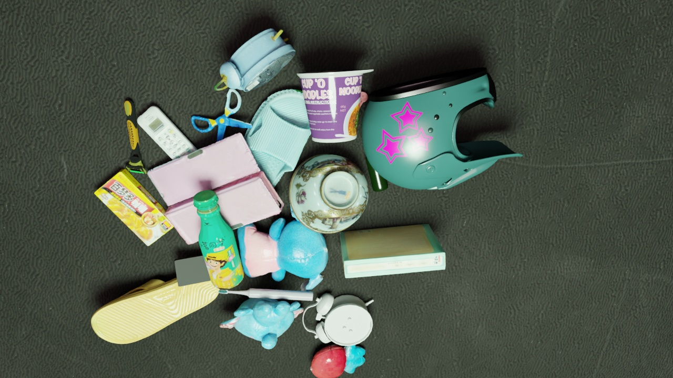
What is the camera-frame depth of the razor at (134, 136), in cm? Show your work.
Edges: (124, 101), (138, 173)
Physical size across the view ≈ 14.4 cm
Apparent size = √((138 - 124)² + (173 - 101)²) = 73 px
Focal length ≈ 480 px
Depth = focal length × physical size / apparent size = 480 × 14.4 / 73 = 94.7 cm
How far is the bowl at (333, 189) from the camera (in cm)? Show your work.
Edges: (288, 194), (368, 194)
Physical size across the view ≈ 15.3 cm
Apparent size = 368 - 288 = 80 px
Depth = focal length × physical size / apparent size = 480 × 15.3 / 80 = 91.8 cm
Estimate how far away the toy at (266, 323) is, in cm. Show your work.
Edges: (219, 325), (303, 308)
Physical size across the view ≈ 17.7 cm
Apparent size = √((303 - 219)² + (325 - 308)²) = 86 px
Depth = focal length × physical size / apparent size = 480 × 17.7 / 86 = 98.8 cm
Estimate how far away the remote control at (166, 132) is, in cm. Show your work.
Edges: (144, 111), (185, 154)
Physical size across the view ≈ 11.5 cm
Apparent size = √((185 - 144)² + (154 - 111)²) = 59 px
Depth = focal length × physical size / apparent size = 480 × 11.5 / 59 = 93.6 cm
